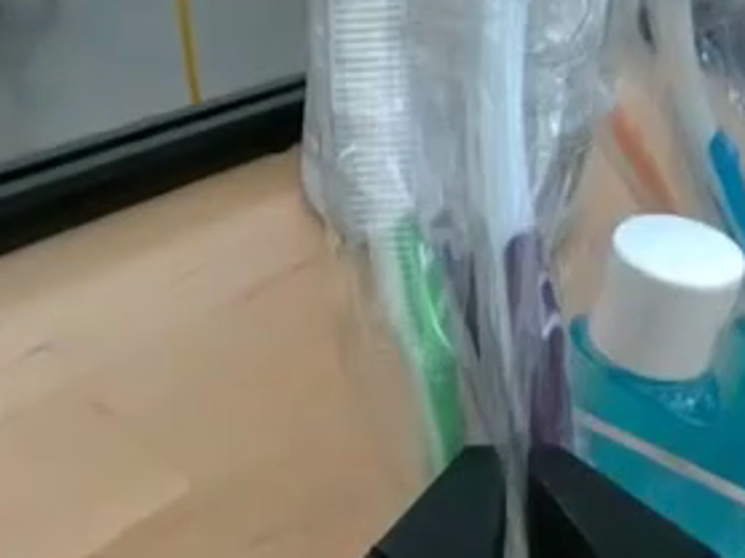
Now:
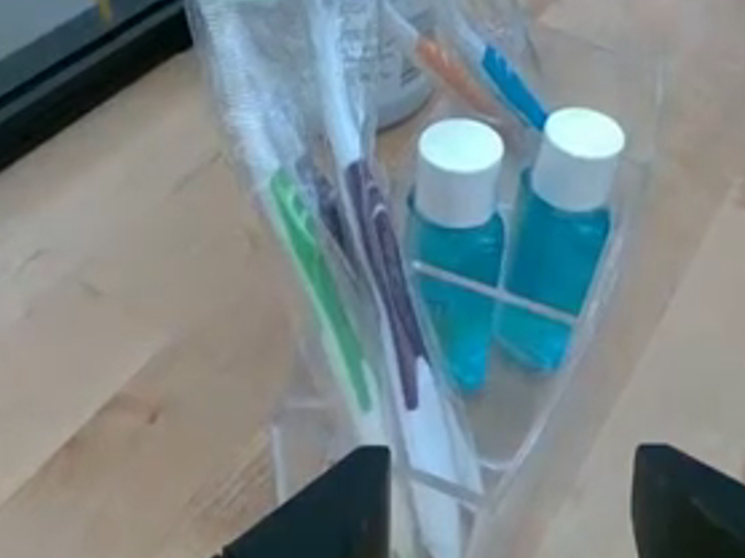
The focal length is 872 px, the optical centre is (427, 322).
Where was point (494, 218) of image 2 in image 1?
[708, 374]
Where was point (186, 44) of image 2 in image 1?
[283, 146]
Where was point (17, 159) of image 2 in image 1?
[53, 235]
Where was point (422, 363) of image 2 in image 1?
out of view
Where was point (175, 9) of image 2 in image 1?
[289, 99]
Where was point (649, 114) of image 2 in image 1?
out of view
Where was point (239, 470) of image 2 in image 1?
out of view
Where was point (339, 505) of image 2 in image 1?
on the gripper
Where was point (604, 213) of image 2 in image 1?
out of view
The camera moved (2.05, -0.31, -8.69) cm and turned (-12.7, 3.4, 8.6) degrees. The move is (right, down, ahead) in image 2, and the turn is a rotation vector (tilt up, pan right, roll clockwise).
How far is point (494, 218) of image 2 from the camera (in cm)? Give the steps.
Match in image 1: (708, 374)
Lens distortion: small
Without the rotation = (708, 374) rotated by (12.7, -3.4, -8.6) degrees = (646, 142)
Shift in x = 646 - 494 = 152 px
Pixels from centre = 646 - 427 = 219 px
Depth = (focal length × move right - pixels from centre × move ahead) / shift = (872 × 2.05 - 219 × (-8.69)) / 152 = (1787.6 - (-1903.11)) / 152 = 3690.71 / 152 = 24.3 cm
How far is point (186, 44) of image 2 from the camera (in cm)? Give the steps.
Match in image 1: (283, 146)
Lens distortion: small
Without the rotation = (283, 146) rotated by (12.7, -3.4, -8.6) degrees = (175, -41)
Shift in y = -41 - 44 = -85 px
Pixels from centre = -41 - 322 = -363 px
Depth = (focal length × move down - pixels from centre × move ahead) / shift = (872 × (-0.31) - (-363) × (-8.69)) / (-85) = (-270.32 - 3154.47) / (-85) = -3424.79 / (-85) = 40.3 cm
